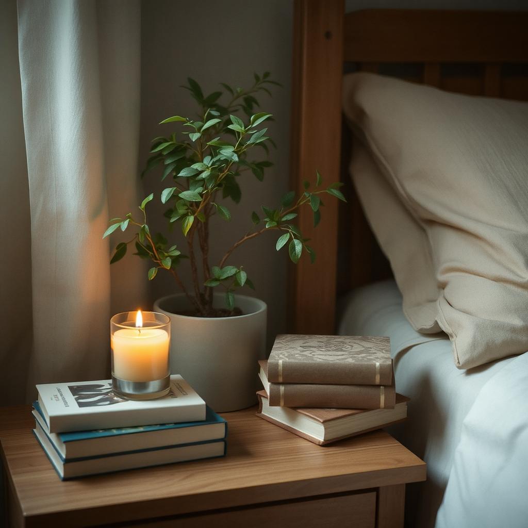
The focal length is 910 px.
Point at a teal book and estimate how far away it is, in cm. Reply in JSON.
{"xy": [132, 436], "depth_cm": 99.5}
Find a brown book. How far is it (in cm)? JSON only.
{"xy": [330, 419], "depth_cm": 105.2}
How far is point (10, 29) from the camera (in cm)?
120.3
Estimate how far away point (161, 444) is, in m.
1.007
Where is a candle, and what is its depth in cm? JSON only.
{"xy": [139, 352], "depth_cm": 104.2}
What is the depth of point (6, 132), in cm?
121.8
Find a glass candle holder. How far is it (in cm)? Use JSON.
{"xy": [140, 355], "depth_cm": 104.3}
